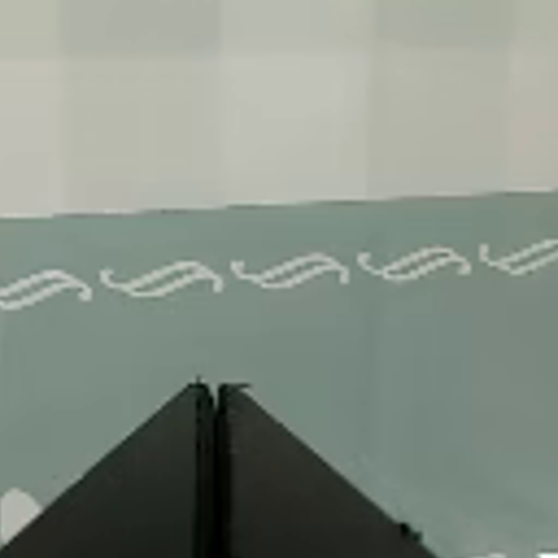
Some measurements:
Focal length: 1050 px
Question: Camera distance of the point at (54, 76)? Measure in millimeters. Just the number.
Answer: 252

Question: Camera distance of the point at (80, 85)? Measure in millimeters. Just the number.
Answer: 254

Question: How much distance separates the camera from the point at (259, 316)? Measure in millimeters. Just the number.
Answer: 281

Question: Length of the straight line joining the point at (67, 124) and the point at (481, 246)? Measure in millimeters. Just the number.
Answer: 118

Question: Let me know whether the point at (289, 6) is farther from the camera than 100 mm. Yes or no?
Answer: Yes.

Question: So how far away from us is the point at (67, 124) in this picture? Measure in millimeters. Just the number.
Answer: 256

